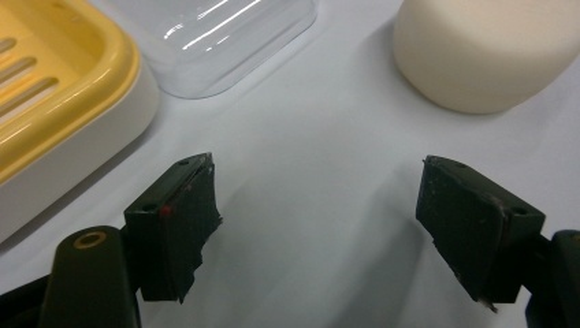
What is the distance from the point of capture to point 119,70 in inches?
3.60

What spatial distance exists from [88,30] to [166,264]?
0.296ft

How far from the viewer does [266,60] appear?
0.465 ft

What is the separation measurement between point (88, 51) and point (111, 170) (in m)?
0.047

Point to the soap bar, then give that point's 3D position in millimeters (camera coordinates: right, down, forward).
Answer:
(490,52), at (66, -37, 98)

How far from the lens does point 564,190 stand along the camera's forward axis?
0.372ft

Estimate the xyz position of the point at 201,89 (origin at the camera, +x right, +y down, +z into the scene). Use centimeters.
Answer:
(-4.0, -3.4, 13.3)

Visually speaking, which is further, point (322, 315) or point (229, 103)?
point (229, 103)

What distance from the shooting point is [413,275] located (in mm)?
100

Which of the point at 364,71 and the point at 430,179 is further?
the point at 364,71

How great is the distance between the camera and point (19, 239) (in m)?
0.106

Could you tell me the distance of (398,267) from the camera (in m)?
0.102

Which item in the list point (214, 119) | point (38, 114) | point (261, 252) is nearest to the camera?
point (38, 114)

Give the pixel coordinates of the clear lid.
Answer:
(219, 41)

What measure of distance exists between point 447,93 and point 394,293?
0.255 ft

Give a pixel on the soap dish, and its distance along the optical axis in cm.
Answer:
[58, 103], 8.2 cm

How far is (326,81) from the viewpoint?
13.7 cm

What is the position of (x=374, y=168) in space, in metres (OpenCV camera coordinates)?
(0.033, 0.002, 0.118)

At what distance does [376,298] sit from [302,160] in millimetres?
56

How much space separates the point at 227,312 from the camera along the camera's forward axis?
0.096 metres
